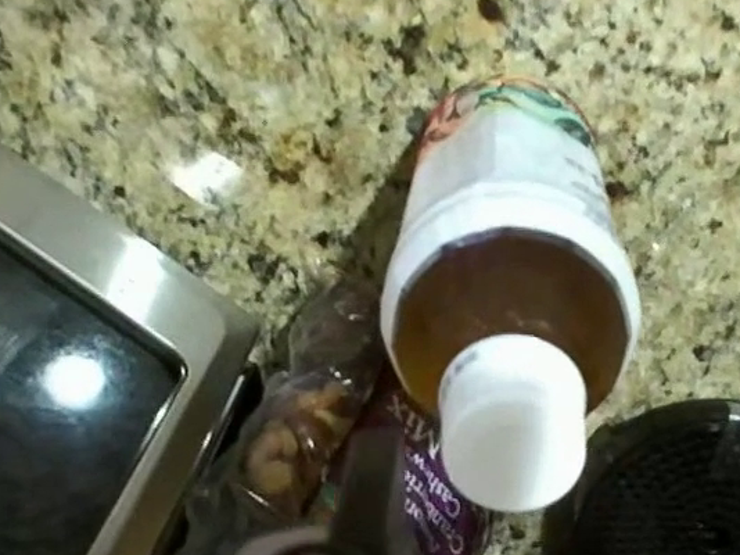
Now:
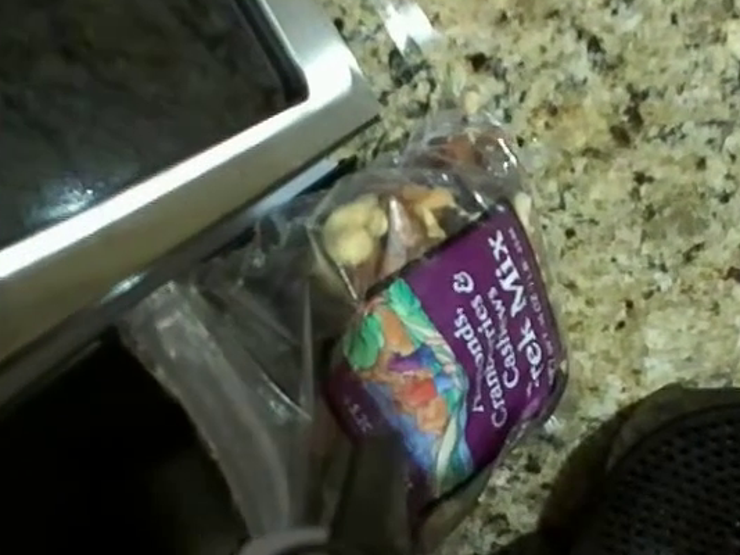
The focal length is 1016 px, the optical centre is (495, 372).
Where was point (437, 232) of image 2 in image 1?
[341, 424]
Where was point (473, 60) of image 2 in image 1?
[318, 239]
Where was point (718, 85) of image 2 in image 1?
hidden
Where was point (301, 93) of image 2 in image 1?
[181, 366]
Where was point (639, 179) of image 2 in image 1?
hidden
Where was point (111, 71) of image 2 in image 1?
[21, 476]
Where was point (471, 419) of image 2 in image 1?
out of view
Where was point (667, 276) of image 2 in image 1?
hidden
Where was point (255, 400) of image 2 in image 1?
out of view
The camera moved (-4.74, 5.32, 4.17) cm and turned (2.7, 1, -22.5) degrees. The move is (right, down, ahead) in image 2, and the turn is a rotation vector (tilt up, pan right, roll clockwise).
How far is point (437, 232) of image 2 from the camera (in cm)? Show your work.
Same point in image 1: (341, 424)
Lens distortion: small
Corrected for the turn = (341, 424) rotated by (-2.7, -1, 22.5) degrees = (305, 404)
Parallax in y = 404 - 232 = 172 px
Pixels from centre = 404 - 372 = 32 px
Depth = (focal length · move down - pixels from centre · move ahead) / parallax = (1016 · 5.32 - 32 · 4.17) / 172 = (5405.12 - 133.44) / 172 = 5271.68 / 172 = 30.6 cm
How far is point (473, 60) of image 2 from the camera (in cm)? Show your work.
Same point in image 1: (318, 239)
Lens distortion: small
Corrected for the turn = (318, 239) rotated by (-2.7, -1, 22.5) degrees = (356, 225)
Parallax in y = 225 - 60 = 165 px
Pixels from centre = 225 - 372 = -147 px
Depth = (focal length · move down - pixels from centre · move ahead) / parallax = (1016 · 5.32 - (-147) · 4.17) / 165 = (5405.12 - (-612.99)) / 165 = 6018.11 / 165 = 36.5 cm
